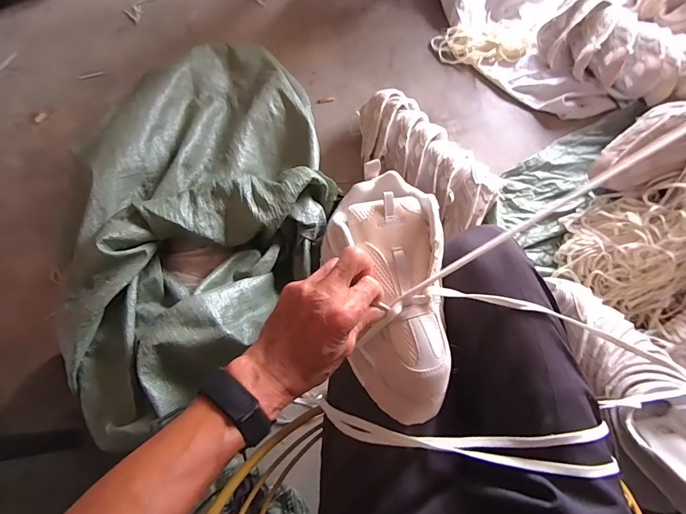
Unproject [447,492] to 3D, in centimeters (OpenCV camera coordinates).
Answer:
(10.0, 22.6, 36.0)

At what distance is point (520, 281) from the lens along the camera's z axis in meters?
0.398

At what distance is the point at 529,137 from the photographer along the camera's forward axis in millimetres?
1043

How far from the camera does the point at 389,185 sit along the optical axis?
414mm

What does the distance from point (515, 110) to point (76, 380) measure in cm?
122.0

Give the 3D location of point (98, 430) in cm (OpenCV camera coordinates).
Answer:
(-41.0, 29.0, 62.9)

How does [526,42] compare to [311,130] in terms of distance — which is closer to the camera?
[311,130]

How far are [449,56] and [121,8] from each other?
1.070 meters

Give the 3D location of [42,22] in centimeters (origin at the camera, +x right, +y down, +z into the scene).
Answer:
(-98.4, -76.6, 122.8)

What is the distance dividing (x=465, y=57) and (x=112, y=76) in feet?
3.550

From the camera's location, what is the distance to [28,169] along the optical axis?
1037 millimetres

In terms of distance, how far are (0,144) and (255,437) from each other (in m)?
1.253

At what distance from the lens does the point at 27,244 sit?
1.008 metres

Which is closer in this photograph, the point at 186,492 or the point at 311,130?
the point at 186,492

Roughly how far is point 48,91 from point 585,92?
156.0 cm

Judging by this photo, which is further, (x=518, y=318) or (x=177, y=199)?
(x=177, y=199)

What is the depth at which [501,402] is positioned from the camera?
0.375 metres

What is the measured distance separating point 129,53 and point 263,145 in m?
0.680

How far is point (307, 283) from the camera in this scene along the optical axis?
0.328 meters

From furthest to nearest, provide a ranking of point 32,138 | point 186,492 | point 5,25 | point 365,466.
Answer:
point 5,25
point 32,138
point 365,466
point 186,492

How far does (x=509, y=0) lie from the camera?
1150 millimetres

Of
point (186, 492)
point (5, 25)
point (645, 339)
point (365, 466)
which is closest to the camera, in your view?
point (186, 492)

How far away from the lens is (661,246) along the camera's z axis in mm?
779
